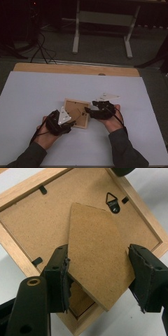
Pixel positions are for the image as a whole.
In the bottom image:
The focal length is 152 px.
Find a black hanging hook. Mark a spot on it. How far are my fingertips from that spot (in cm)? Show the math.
Where the fingertips would meet: at (99, 260), depth ≈ 11.2 cm
Black hanging hook: at (111, 201), depth ≈ 12.4 cm
Ahead = object depth − fingertip depth = 12.4 − 11.2 = 1.2 cm
Right of the fingertips ≈ 1.1 cm
Down from the fingertips ≈ -4.8 cm
Total distance = √(ahead² + right² + down²) = √(1.2² + 1.1² + (-4.8)²) = 5.1 cm
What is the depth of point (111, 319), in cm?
13.3
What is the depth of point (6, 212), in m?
0.10
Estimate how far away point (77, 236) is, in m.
0.09
